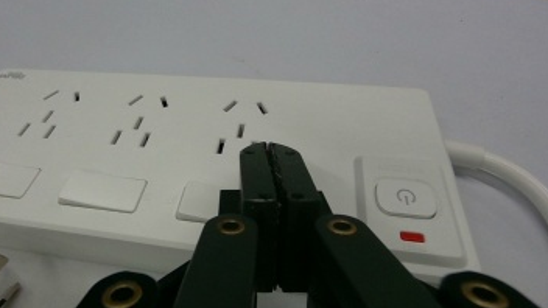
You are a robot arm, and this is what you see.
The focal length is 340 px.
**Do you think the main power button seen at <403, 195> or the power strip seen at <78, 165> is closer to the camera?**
the main power button

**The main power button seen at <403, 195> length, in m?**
0.018 m

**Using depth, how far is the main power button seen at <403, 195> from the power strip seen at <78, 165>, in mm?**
116 mm

